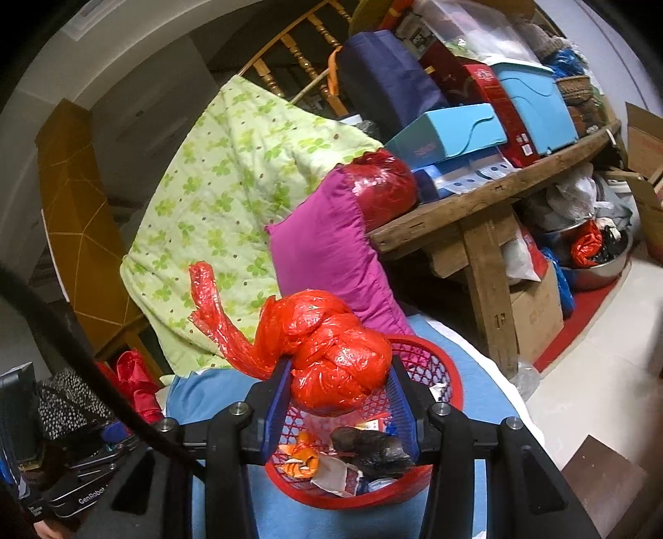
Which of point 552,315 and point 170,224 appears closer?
point 552,315

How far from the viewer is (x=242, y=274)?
1164 millimetres

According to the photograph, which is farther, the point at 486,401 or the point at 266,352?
the point at 486,401

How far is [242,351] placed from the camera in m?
0.142

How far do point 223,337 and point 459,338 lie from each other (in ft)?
1.678

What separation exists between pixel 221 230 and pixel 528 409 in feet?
4.802

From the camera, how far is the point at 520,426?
6.3 cm

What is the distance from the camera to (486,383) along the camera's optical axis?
0.333 meters

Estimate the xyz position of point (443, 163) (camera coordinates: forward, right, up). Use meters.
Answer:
(0.473, 0.237, 0.284)

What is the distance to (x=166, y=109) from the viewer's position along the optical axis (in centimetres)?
212.8

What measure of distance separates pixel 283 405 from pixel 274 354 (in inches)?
1.43

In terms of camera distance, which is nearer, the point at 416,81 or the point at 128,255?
the point at 416,81

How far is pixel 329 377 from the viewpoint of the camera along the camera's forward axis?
10.7 cm

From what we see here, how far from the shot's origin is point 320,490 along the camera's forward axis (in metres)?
0.214

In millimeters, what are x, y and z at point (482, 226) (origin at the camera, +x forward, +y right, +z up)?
(481, 326, 145)

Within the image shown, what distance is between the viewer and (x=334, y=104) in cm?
115.1

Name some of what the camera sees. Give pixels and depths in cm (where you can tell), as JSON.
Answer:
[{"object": "wooden table", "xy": [476, 207], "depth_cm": 43.9}, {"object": "knotted red plastic bag", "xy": [331, 348], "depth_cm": 11.4}, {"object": "red mesh basket", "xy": [448, 373]}]

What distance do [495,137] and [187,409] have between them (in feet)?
4.121
